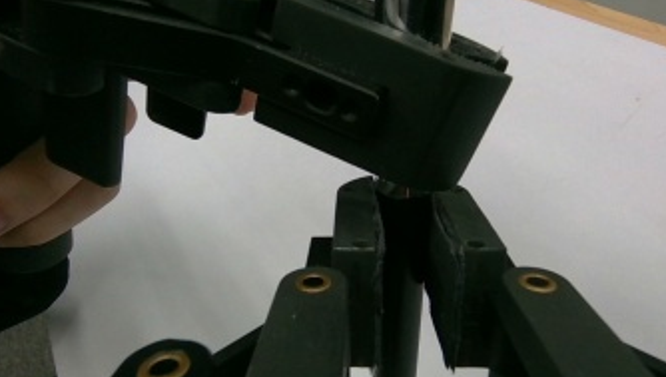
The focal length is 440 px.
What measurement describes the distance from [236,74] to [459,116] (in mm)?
39

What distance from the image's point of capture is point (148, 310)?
0.722 ft

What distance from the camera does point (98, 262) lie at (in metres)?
0.245

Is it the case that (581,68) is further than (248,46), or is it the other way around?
(581,68)

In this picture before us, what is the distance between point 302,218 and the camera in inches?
10.06

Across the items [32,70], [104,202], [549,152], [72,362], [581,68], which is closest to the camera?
[32,70]

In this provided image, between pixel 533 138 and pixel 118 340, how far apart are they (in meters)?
0.273

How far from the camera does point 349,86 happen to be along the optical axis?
0.073 meters

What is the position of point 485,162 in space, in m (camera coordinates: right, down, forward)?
(0.100, -0.017, 0.276)

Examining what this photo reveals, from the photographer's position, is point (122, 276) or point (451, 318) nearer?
point (451, 318)

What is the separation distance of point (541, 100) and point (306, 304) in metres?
0.317

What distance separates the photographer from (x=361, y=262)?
0.073m

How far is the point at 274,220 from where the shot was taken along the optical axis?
25.6 cm

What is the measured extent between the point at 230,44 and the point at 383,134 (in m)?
0.029

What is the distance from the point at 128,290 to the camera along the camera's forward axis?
23.0 cm

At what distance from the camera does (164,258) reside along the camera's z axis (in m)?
0.243

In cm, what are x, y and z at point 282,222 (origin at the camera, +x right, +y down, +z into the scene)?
(-2.9, 2.0, 25.4)

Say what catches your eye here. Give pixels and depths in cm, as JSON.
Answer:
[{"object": "black handle", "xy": [399, 346], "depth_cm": 9.3}]
